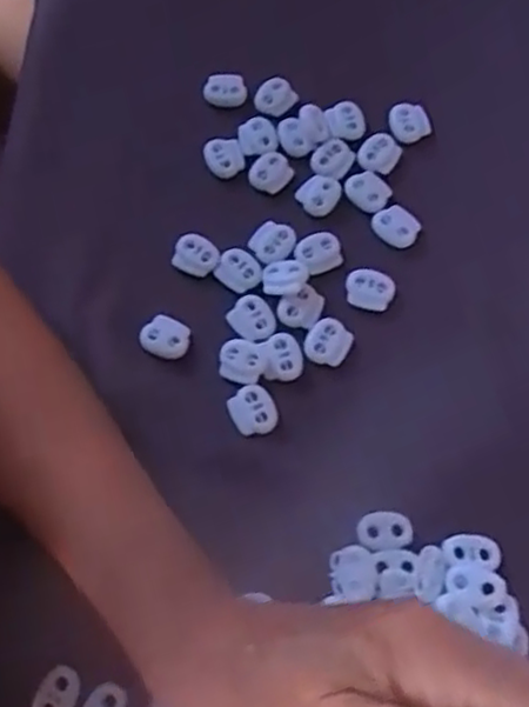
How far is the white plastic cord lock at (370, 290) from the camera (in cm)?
36.4
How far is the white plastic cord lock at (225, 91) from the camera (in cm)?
40.8
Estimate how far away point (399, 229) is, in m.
0.37
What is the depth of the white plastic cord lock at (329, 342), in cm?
35.4
